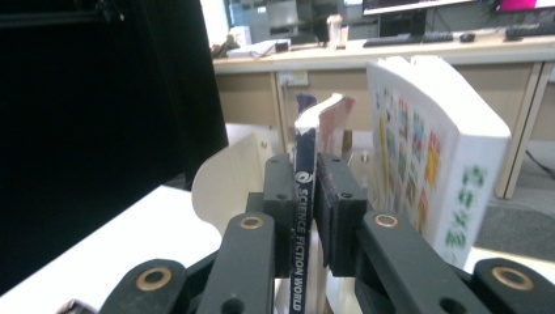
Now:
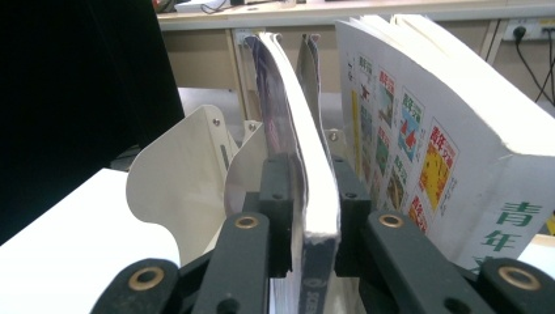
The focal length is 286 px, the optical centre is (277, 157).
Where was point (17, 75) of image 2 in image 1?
[96, 109]
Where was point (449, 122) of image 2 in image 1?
[438, 125]
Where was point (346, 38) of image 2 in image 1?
[374, 75]
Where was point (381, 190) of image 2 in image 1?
[402, 195]
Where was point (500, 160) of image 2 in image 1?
[457, 139]
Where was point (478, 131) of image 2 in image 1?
[449, 126]
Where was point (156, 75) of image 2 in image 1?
[206, 111]
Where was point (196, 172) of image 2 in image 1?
[244, 186]
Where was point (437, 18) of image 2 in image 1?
[477, 61]
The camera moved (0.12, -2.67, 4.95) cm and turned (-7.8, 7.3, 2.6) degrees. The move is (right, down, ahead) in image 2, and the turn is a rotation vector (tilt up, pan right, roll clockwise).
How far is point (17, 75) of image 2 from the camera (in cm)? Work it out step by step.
In image 1: (96, 109)
Lens distortion: small
Without the rotation = (96, 109) rotated by (7.8, -7.3, -2.6) degrees = (29, 71)
Shift in x = 29 - 17 = 12 px
Pixels from centre = 29 - 277 = -248 px
Depth = (focal length * move right - pixels from centre * move ahead) / shift = (286 * 0.12 - (-248) * 4.95) / 12 = (34.32 - (-1227.6)) / 12 = 1261.92 / 12 = 105.2 cm
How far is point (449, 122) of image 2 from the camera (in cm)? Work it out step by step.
In image 1: (438, 125)
Lens distortion: small
Without the rotation = (438, 125) rotated by (7.8, -7.3, -2.6) degrees = (394, 82)
Shift in x = 394 - 449 = -55 px
Pixels from centre = 394 - 277 = 117 px
Depth = (focal length * move right - pixels from centre * move ahead) / shift = (286 * 0.12 - 117 * 4.95) / (-55) = (34.32 - 579.15) / (-55) = -544.83 / (-55) = 9.9 cm
